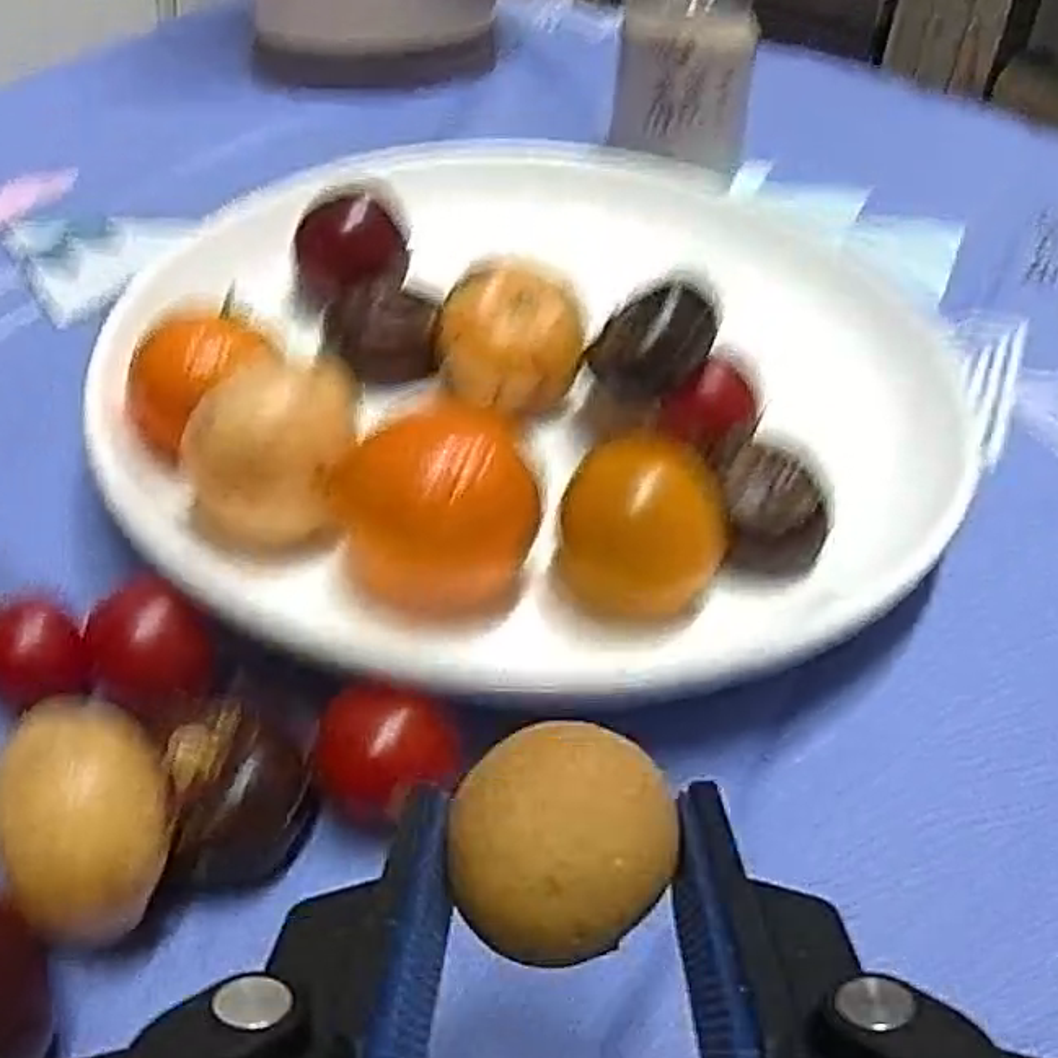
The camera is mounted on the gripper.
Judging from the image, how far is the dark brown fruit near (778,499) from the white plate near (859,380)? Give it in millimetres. Approximately 90 millimeters
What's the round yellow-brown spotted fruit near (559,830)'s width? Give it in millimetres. Approximately 28 millimeters
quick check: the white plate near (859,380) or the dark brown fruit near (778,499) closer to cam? The dark brown fruit
